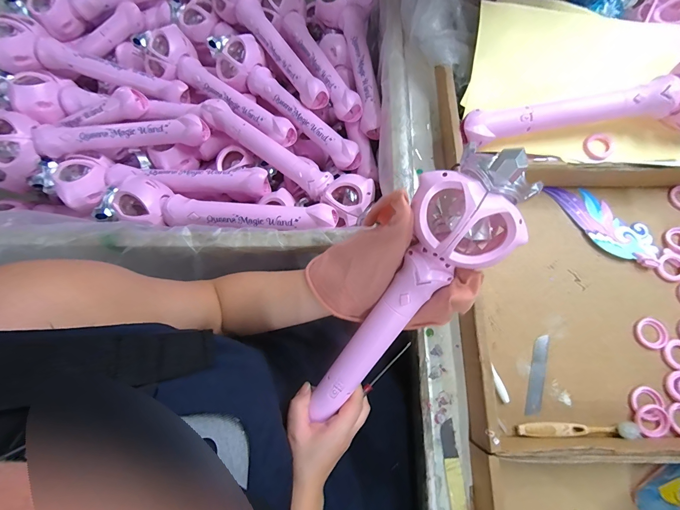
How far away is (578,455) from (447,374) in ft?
0.47

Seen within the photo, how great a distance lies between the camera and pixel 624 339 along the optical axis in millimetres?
412

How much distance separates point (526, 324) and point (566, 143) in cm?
26.7

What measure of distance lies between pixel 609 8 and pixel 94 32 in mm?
893

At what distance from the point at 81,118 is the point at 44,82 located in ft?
0.29

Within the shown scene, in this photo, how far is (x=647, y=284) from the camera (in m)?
0.43

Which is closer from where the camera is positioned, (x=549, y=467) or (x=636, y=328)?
(x=549, y=467)

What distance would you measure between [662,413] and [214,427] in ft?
1.64

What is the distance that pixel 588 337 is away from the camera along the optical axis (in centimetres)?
41.3

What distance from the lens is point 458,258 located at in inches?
10.88

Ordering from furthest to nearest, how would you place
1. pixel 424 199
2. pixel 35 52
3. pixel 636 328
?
pixel 35 52, pixel 636 328, pixel 424 199

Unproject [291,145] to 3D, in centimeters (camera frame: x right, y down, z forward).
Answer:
(-9.0, -20.3, 59.3)

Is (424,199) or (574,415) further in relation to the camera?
(574,415)

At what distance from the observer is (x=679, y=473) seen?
34.5cm

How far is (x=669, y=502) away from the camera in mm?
325

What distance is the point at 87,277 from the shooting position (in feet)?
0.69

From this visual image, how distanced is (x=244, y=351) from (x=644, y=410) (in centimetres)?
47.2

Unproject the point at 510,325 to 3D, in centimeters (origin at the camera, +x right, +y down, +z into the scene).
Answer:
(22.2, 9.3, 41.8)

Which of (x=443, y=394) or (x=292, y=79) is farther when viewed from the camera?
(x=292, y=79)

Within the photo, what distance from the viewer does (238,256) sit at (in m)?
0.47

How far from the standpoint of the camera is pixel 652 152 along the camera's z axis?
441 mm

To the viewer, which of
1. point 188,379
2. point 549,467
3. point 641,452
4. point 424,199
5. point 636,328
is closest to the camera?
point 188,379

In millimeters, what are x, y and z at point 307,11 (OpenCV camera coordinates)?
(-68, -513, 674)
